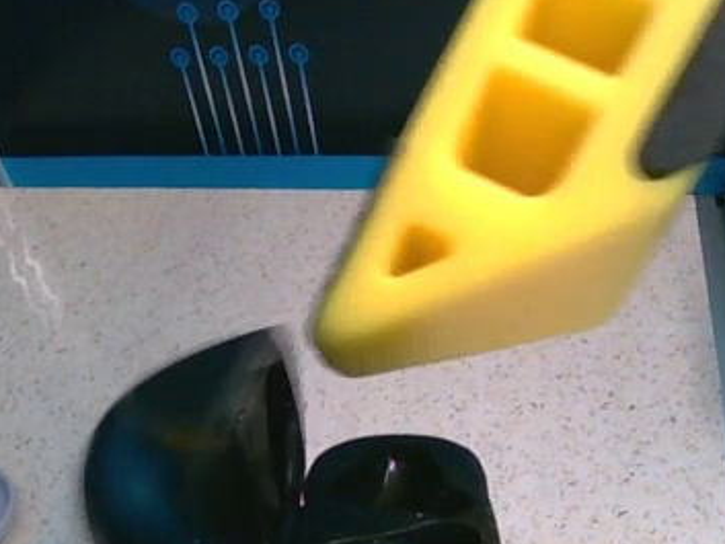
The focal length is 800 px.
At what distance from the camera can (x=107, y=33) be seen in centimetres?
72.9

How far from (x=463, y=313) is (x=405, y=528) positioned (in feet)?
0.071

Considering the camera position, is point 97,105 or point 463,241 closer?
point 463,241

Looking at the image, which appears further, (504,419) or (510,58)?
(504,419)

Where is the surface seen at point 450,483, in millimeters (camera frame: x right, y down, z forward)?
(9, 23, 84)

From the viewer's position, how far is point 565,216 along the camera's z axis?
0.237 ft

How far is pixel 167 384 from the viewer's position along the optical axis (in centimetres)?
7.4

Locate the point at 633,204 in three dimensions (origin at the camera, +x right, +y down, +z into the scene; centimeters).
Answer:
(2.4, -0.6, 7.1)

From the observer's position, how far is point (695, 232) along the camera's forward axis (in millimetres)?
579

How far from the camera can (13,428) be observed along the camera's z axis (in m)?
0.515

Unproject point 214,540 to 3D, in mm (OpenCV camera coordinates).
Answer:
(-11, 21, 60)

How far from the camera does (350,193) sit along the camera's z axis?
2.236 feet

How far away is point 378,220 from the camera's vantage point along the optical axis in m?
0.077

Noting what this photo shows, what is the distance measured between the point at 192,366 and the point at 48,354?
536mm

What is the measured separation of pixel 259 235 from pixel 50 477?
0.255 metres

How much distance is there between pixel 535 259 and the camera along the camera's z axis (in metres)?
0.074

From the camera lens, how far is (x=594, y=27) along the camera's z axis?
78 millimetres

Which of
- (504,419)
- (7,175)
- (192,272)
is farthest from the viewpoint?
(7,175)

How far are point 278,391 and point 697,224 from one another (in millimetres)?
564

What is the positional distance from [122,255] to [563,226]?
2.034ft

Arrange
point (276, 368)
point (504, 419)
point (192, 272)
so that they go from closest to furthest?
point (276, 368)
point (504, 419)
point (192, 272)
